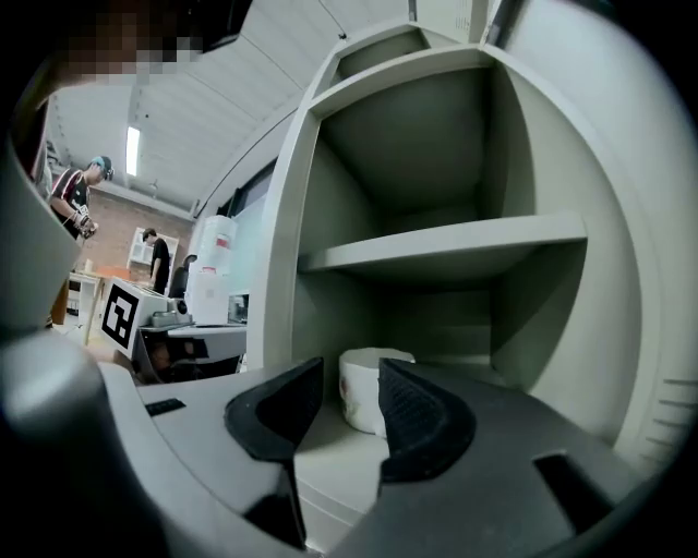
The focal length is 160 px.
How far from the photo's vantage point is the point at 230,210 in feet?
7.689

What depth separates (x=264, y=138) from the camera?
5.252ft

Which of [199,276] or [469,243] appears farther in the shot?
[199,276]

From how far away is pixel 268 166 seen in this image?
2.020m

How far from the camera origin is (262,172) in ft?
6.990

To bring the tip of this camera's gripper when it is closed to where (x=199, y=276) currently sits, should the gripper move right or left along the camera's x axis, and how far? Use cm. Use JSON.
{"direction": "left", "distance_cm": 107.1}

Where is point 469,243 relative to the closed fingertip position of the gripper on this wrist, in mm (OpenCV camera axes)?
(105, -81, 11)

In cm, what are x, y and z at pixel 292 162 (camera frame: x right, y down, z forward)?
(-7.0, -13.8, 17.0)

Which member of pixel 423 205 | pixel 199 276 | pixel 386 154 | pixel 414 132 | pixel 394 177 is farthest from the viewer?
pixel 199 276

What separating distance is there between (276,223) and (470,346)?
514 millimetres

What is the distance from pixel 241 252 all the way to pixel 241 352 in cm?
222.0

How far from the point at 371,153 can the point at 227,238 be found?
133.4 cm

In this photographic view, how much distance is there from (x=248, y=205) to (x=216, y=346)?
9.161 feet

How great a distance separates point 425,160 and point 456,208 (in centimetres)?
20.2

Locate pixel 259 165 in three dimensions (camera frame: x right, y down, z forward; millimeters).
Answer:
(-1378, -1686, 2010)

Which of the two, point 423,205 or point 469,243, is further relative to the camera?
point 423,205

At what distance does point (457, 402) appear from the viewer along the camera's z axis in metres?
0.046

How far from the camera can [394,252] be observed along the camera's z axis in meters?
0.151

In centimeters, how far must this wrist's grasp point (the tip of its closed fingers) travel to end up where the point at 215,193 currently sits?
394.8

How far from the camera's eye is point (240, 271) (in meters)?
1.816

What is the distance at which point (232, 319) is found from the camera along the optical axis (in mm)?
1932

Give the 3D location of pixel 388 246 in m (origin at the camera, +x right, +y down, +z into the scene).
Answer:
(0.037, -0.029, 0.155)

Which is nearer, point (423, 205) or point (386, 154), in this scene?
point (386, 154)

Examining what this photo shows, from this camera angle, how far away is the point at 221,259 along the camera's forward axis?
1.081 m

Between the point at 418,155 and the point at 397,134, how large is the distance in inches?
2.61

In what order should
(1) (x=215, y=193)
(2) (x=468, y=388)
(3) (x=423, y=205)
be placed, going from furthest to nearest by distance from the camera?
(1) (x=215, y=193) → (3) (x=423, y=205) → (2) (x=468, y=388)

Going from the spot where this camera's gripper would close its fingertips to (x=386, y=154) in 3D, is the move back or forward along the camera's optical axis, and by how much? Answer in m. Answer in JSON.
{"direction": "forward", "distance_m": 0.171}
